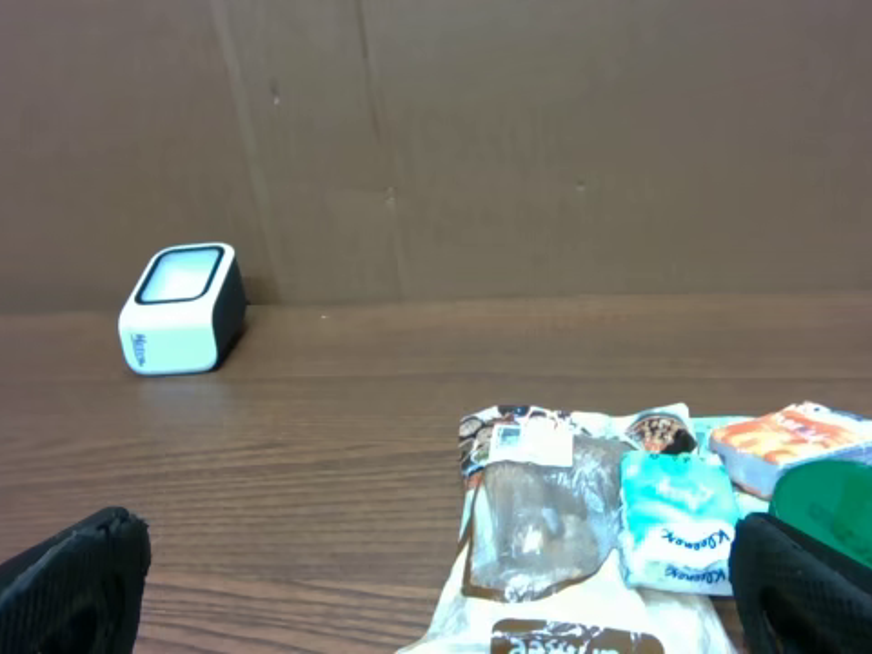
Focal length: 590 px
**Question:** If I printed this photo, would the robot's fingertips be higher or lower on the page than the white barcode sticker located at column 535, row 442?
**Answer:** Lower.

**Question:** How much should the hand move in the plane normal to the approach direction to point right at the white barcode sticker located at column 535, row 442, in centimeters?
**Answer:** Right 4.8 centimeters, then down 13.8 centimeters.

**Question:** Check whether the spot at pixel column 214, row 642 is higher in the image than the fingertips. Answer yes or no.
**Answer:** No.

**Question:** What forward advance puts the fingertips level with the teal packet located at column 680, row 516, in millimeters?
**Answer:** Roughly 134 millimeters.

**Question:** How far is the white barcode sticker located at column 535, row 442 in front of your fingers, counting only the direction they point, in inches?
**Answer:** Roughly 8.6 inches.

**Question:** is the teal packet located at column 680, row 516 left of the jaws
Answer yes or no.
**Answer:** No.

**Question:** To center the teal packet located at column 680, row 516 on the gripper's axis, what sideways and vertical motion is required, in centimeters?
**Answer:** Right 10.3 centimeters, then down 11.8 centimeters.

